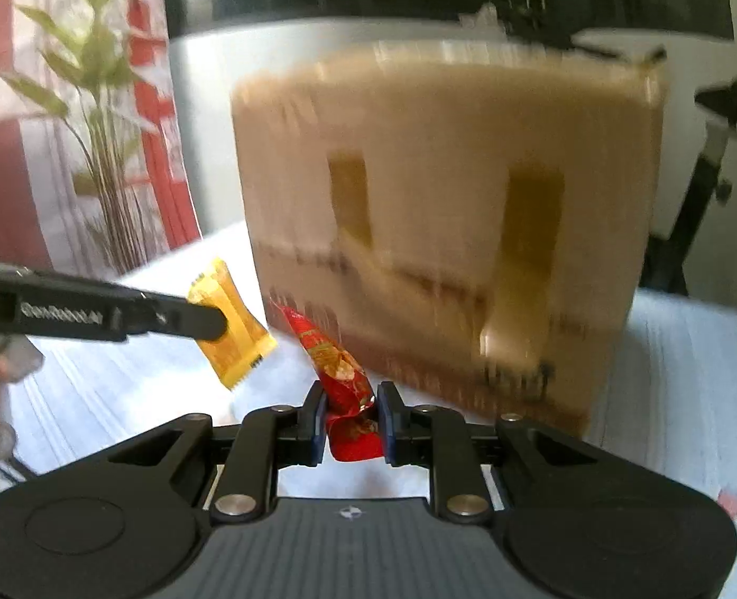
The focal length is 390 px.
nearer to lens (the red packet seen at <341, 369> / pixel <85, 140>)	the red packet seen at <341, 369>
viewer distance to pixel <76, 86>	49.0 cm
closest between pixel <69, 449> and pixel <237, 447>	pixel <237, 447>
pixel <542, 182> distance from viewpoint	16.7 cm
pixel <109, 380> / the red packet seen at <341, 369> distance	30.6 cm
